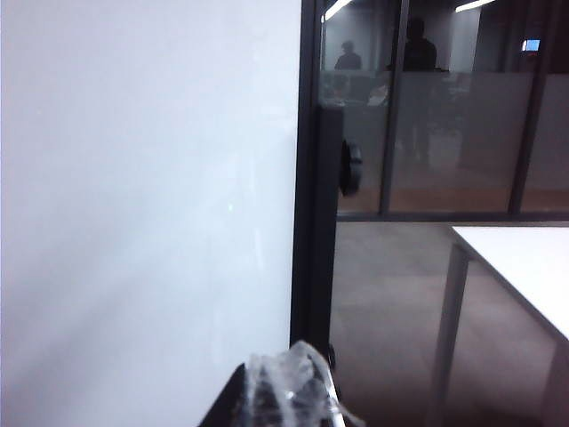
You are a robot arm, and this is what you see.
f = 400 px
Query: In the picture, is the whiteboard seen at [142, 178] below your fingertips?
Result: No.
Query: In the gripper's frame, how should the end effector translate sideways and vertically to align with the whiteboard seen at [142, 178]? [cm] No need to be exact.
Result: Go 12cm left and 7cm down.
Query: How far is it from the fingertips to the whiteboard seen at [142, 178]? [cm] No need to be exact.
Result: It measures 28cm.
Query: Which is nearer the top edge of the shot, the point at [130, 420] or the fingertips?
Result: The fingertips are nearer the top of the shot than the point at [130, 420].
